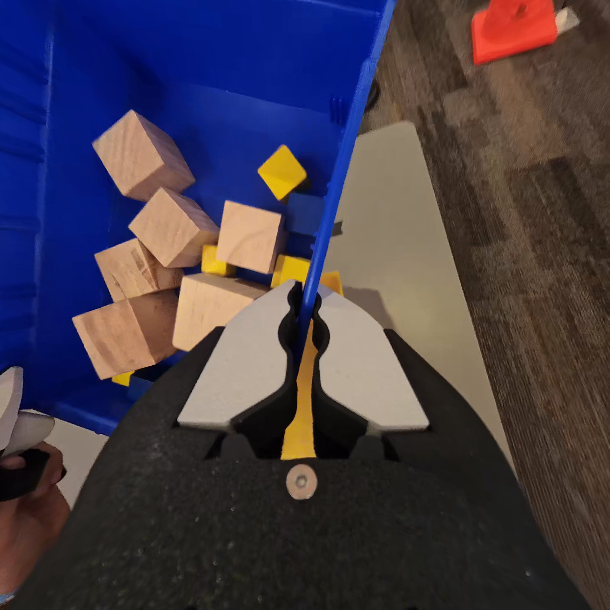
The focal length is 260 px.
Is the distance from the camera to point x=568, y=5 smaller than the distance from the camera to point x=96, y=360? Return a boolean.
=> False
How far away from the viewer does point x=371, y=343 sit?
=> 88 mm.
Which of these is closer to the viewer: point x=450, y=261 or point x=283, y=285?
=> Point x=283, y=285.
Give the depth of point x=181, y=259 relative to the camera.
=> 182 mm.
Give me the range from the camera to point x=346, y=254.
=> 376 mm.
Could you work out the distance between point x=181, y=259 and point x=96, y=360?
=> 99 mm.
